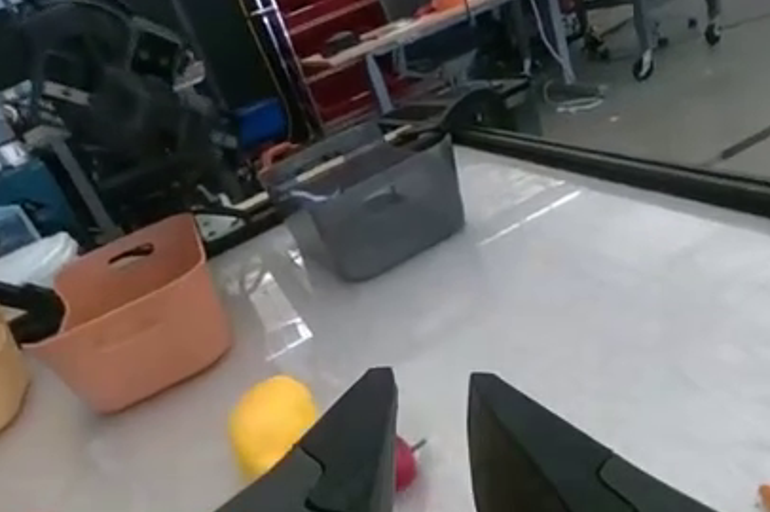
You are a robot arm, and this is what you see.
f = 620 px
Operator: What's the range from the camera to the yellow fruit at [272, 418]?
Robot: Estimated at 31.2 cm.
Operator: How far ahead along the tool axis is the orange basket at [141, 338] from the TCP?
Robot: 30.6 cm or so.
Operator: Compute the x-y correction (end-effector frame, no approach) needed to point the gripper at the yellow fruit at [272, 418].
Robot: 6.4 cm to the left and 11.5 cm down.
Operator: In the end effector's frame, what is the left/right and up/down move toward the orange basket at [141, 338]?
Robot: Move the gripper 18.1 cm to the left and 13.2 cm down.
